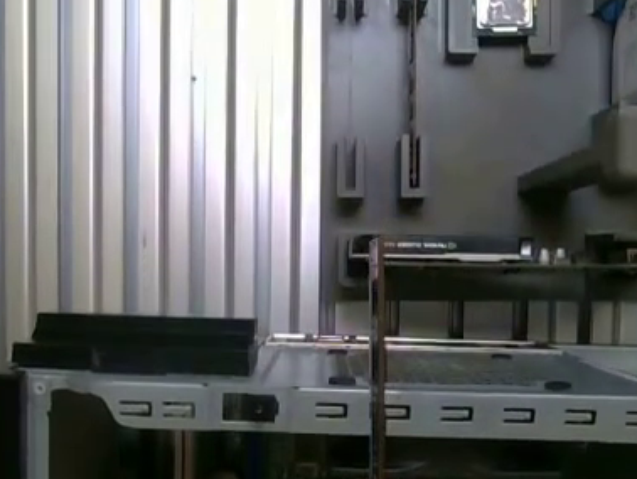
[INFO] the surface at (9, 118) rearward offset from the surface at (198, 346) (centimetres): 15.1
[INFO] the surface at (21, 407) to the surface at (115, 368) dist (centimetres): 3.4
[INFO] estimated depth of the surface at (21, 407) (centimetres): 23.1
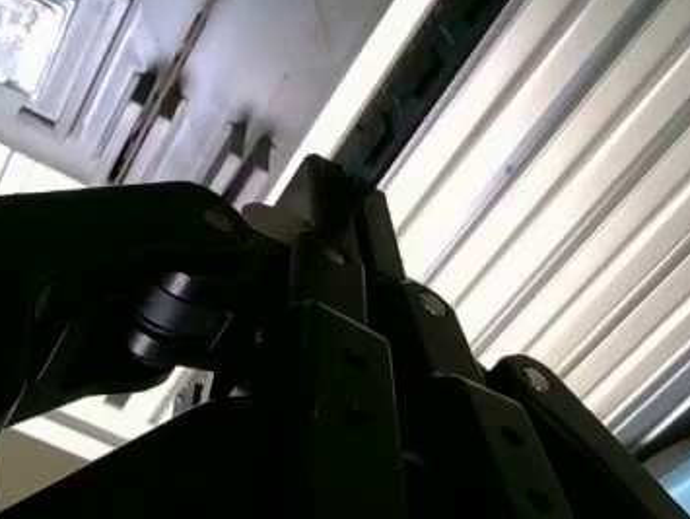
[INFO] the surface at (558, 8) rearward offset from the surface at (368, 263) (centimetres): 12.9
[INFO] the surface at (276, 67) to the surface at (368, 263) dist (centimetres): 14.6
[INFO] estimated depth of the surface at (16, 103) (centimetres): 25.3
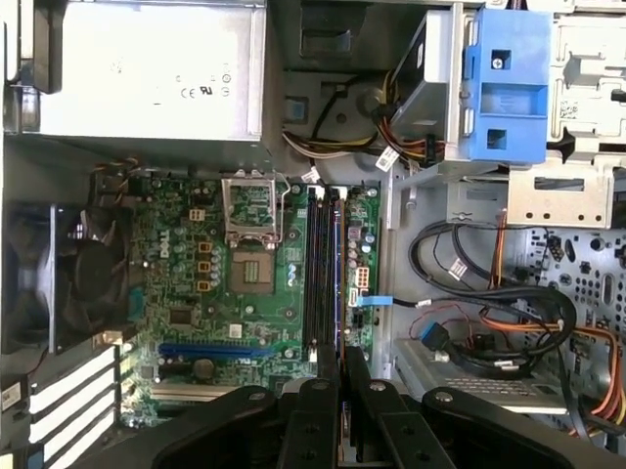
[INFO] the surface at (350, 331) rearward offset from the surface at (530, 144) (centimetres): 15.7
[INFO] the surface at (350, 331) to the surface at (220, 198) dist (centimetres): 17.6
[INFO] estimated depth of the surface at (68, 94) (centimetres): 22.0
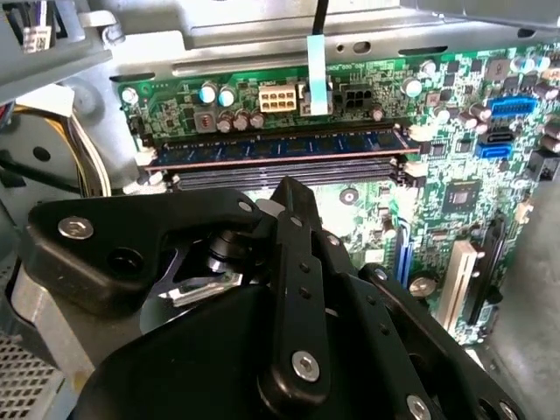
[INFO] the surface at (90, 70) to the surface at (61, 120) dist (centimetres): 3.2
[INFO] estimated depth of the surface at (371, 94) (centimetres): 17.4
